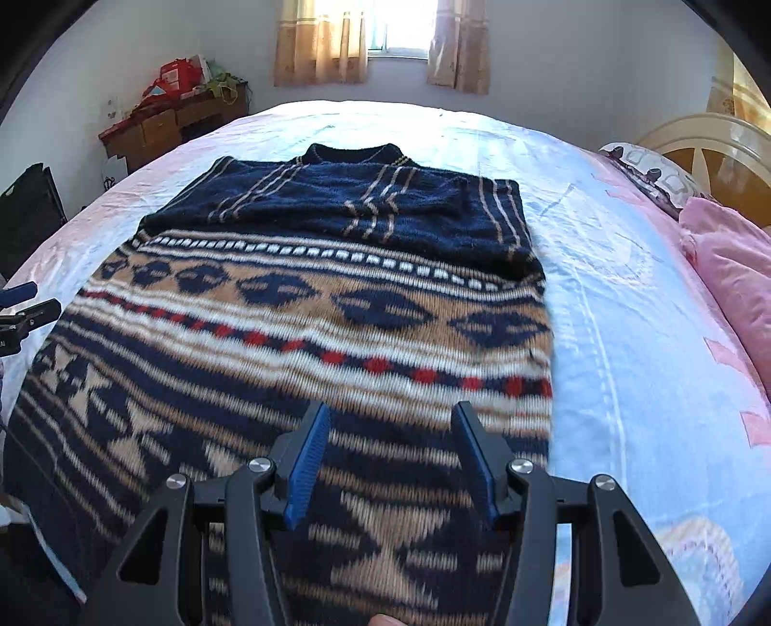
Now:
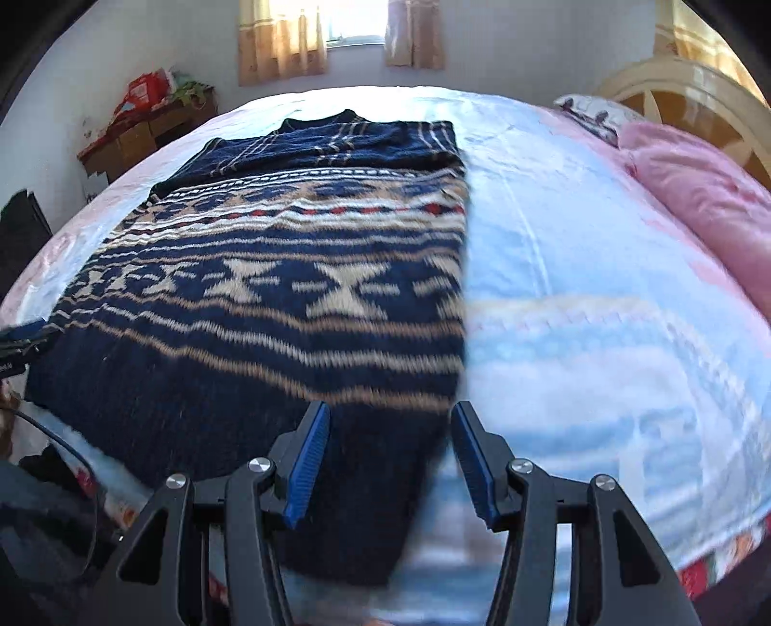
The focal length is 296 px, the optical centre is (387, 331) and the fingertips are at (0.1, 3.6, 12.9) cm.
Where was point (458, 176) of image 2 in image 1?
[539, 298]
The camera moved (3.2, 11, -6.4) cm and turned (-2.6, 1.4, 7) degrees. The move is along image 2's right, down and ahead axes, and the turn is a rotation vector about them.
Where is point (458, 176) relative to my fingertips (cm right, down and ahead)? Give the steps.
Match in image 1: (539, 298)
Lens distortion: too large to triangulate
Depth ≈ 25.8 cm
Right of the camera ≈ 7.0 cm
Down from the camera ≈ -15.3 cm
Offset = (right, down, depth) - fingertips = (7.0, -15.3, 25.8) - (0.1, 3.6, 12.9) = (6.9, -18.9, 12.9) cm
Between the fingers? no
